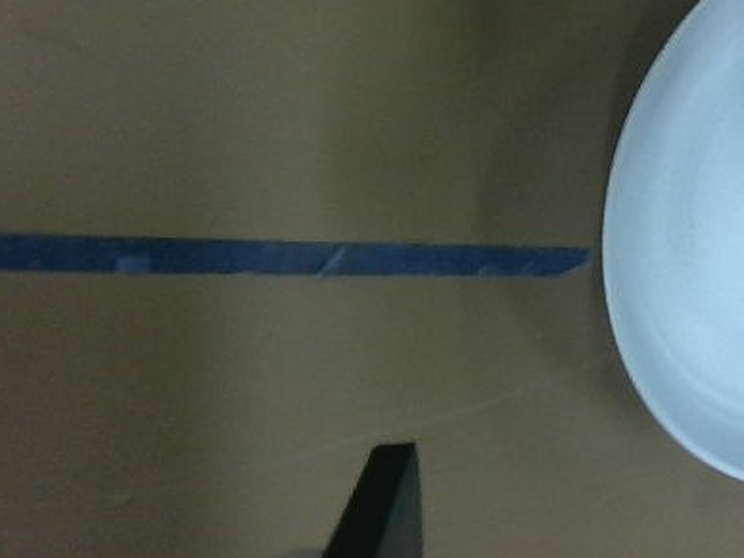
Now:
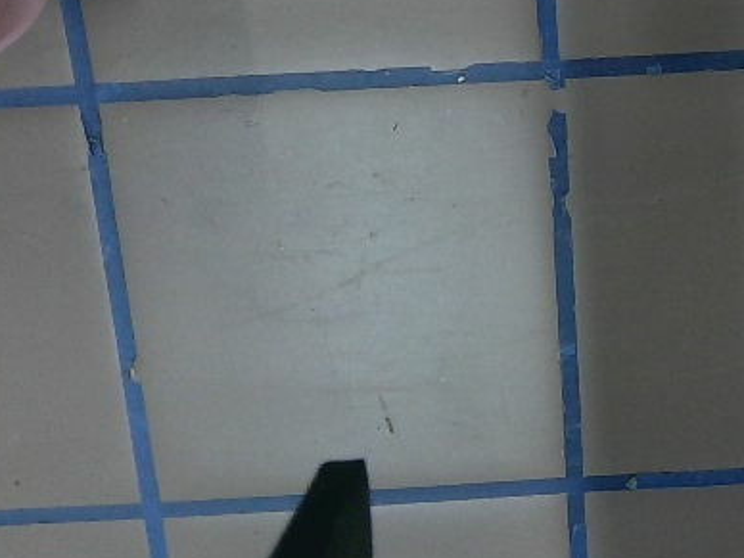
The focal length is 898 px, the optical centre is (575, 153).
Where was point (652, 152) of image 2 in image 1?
[126, 416]
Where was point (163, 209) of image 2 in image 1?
out of view
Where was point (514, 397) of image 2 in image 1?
out of view
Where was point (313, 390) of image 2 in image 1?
out of view
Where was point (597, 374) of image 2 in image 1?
out of view
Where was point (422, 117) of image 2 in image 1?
out of view
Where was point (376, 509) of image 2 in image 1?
out of view
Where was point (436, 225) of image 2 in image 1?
out of view
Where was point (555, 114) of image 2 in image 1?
out of view
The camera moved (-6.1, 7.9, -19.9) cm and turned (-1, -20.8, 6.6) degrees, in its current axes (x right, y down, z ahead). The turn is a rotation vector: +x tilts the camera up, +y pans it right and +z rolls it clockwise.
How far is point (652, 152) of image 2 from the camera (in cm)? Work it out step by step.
In image 1: (126, 416)
Lens distortion: small
Without the rotation = (126, 416) rotated by (1, 20.8, -6.6) degrees = (513, 402)
Parallax in y = 402 - 152 = 250 px
Pixels from centre = 402 - 153 = 249 px
Depth = (focal length * move down - pixels from centre * move ahead) / parallax = (898 * 7.9 - 249 * (-19.9)) / 250 = (7094.2 - (-4955.1)) / 250 = 12049.3 / 250 = 48.2 cm
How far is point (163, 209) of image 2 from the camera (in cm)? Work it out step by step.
In image 1: out of view, so can't triangulate
Estimated depth: about 47.7 cm
